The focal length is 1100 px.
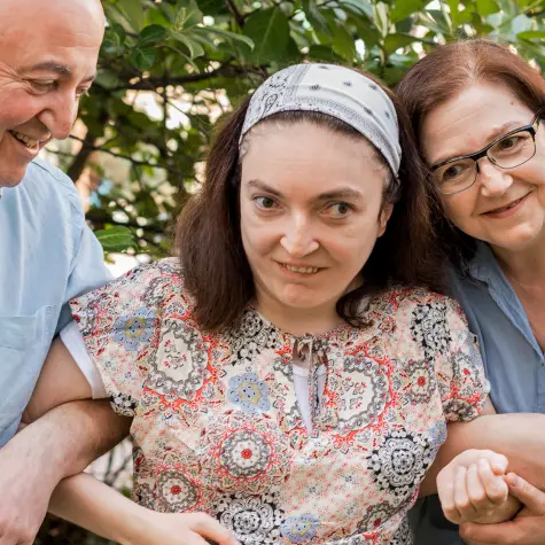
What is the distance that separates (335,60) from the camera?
9.26ft

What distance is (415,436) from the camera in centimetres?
222

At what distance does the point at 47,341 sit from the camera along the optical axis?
2245mm

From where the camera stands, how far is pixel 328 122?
2111 millimetres

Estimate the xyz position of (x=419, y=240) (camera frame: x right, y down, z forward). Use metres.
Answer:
(0.32, -0.07, 2.35)

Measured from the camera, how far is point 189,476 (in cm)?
222

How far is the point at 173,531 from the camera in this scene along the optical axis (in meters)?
2.12

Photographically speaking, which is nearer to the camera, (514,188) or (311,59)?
(514,188)

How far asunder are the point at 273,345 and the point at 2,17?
84 centimetres

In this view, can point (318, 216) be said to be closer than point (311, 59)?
Yes

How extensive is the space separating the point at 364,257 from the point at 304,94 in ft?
1.13

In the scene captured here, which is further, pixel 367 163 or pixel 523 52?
pixel 523 52

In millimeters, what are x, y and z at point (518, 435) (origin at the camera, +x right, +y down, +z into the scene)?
(503, 334, 2252)

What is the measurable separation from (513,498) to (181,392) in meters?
0.71

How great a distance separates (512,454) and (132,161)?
149cm

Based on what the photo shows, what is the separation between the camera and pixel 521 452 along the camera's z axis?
2243 millimetres

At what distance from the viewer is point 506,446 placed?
2253 millimetres

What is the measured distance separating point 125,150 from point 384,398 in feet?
5.19

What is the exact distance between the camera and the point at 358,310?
2.35 metres

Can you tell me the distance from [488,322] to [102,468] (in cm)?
316

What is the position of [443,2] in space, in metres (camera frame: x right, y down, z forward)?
(0.47, -0.74, 2.97)
